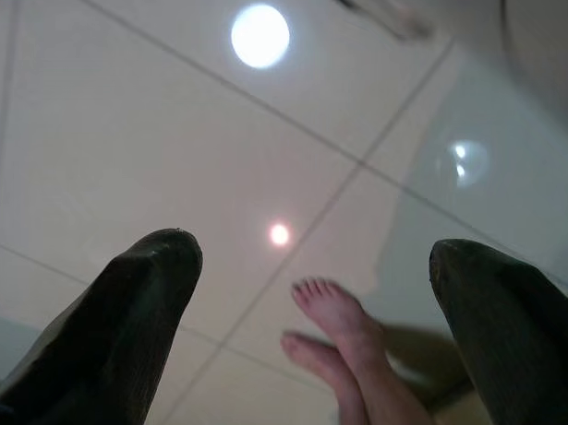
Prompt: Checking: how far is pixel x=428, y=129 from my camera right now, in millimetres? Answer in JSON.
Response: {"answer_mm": 608}

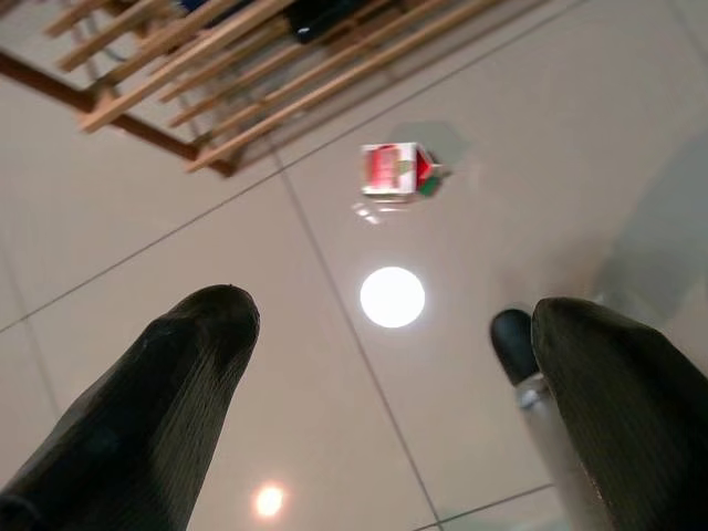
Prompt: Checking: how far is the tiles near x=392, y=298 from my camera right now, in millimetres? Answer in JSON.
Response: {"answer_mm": 703}

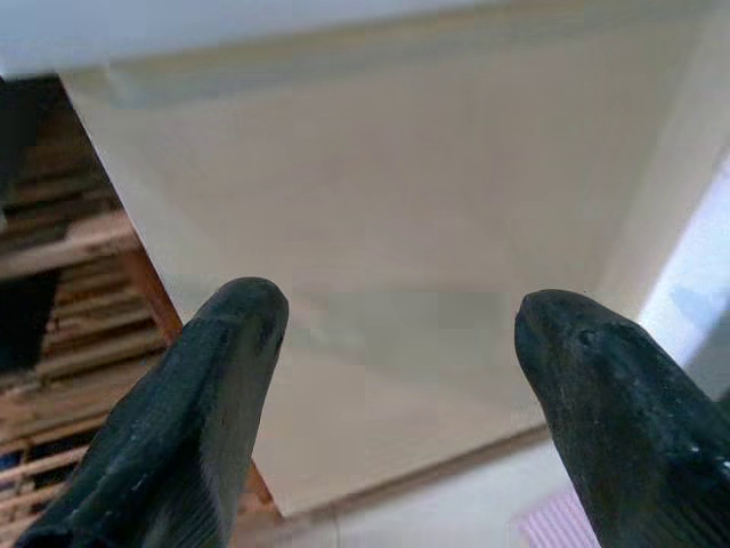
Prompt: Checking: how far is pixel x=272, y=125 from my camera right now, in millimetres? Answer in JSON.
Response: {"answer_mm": 306}

